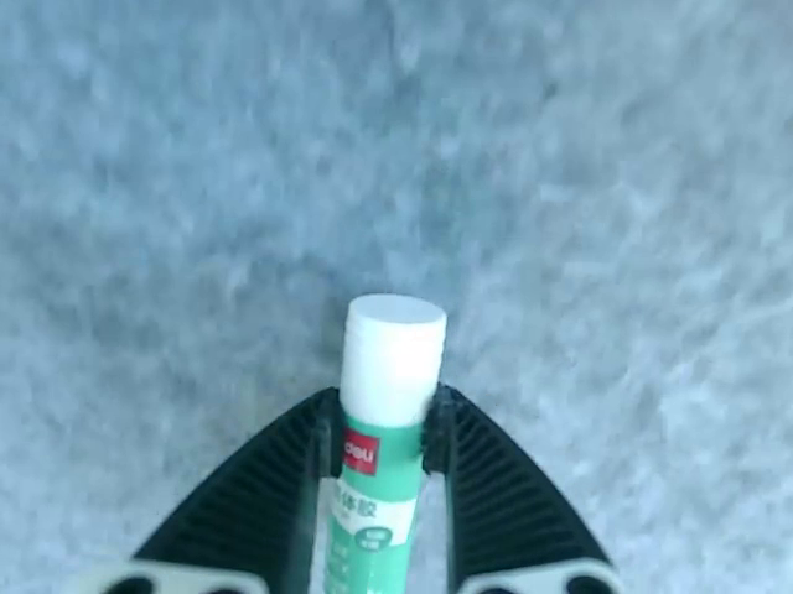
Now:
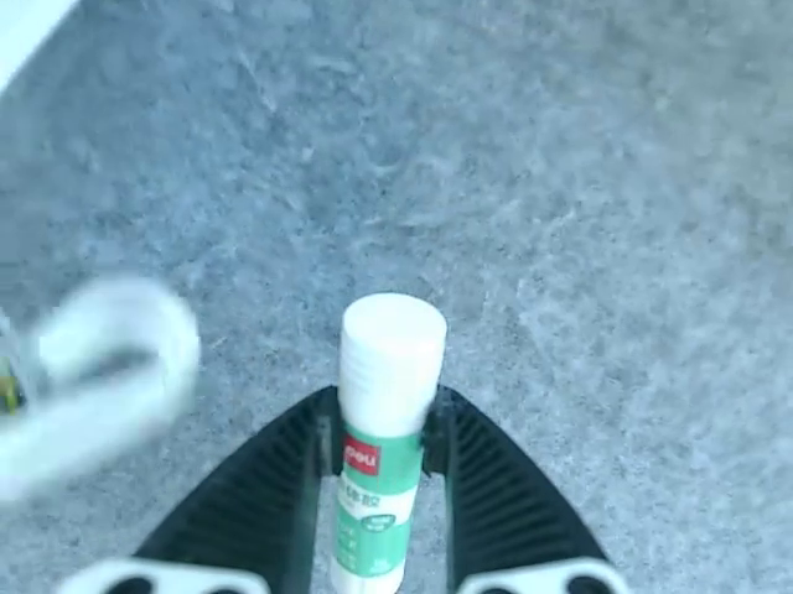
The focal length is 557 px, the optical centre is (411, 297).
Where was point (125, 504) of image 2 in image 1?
[101, 491]
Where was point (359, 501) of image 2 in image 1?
moved
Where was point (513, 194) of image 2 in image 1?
[721, 263]
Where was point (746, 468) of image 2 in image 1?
out of view
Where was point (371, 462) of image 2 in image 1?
moved
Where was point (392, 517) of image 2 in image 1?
moved
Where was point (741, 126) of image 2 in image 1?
out of view
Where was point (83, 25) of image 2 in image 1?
out of view
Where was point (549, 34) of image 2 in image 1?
out of view
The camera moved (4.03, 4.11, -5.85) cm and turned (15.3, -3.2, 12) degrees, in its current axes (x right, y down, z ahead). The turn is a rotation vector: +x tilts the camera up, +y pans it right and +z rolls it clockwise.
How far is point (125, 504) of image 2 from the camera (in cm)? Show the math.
In image 1: (101, 491)
Lens distortion: small
Corrected for the turn = (101, 491) rotated by (-15.3, 3.2, -12) degrees = (164, 739)
Shift in y = 739 - 504 = 235 px
Pixels from centre = 739 - 297 = 442 px
Depth = (focal length × move down - pixels from centre × move ahead) / shift = (557 × 4.11 - 442 × (-5.85)) / 235 = (2289.27 - (-2585.7)) / 235 = 4874.97 / 235 = 20.7 cm
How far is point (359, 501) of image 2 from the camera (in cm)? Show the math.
In image 1: it moved, so can't triangulate
Depth ≈ 12.5 cm
